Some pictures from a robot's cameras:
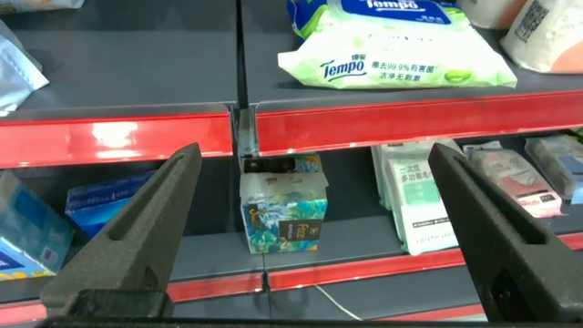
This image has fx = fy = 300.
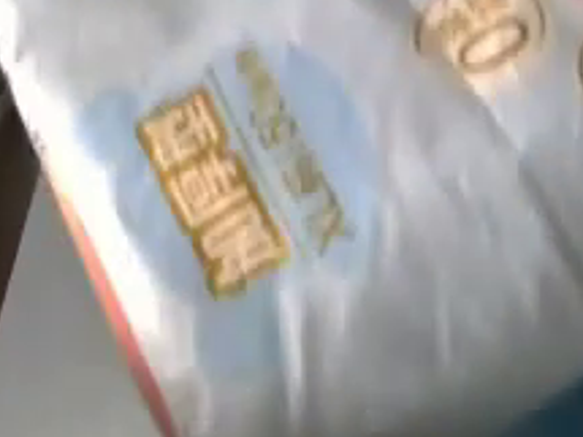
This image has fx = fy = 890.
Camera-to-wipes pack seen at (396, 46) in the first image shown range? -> Its depth is about 25.4 cm.
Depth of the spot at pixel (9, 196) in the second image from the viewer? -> 10.7 cm, roughly.
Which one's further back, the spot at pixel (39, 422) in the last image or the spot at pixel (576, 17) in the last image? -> It's the spot at pixel (39, 422) in the last image.
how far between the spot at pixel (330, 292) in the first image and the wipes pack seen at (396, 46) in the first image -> It comes to 72.6 cm.
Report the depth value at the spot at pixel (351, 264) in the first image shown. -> Roughly 60.5 cm.
